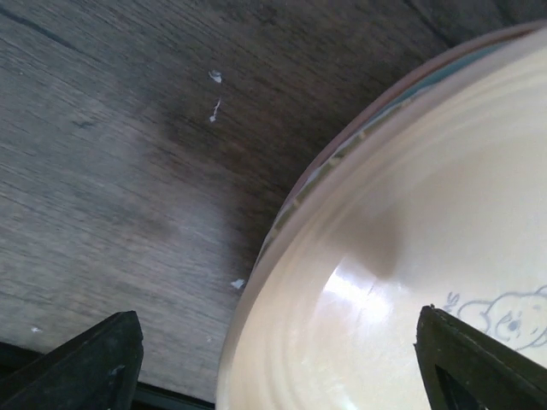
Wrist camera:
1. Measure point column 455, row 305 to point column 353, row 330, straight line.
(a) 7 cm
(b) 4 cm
(b)
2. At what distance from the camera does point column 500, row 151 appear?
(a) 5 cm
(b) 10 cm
(b)
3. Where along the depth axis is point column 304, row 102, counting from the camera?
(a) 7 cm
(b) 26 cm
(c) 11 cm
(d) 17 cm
(c)
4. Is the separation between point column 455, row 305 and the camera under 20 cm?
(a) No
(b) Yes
(b)
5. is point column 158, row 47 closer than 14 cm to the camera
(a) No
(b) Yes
(b)
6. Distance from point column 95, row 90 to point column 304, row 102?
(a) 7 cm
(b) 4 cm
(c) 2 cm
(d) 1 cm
(a)
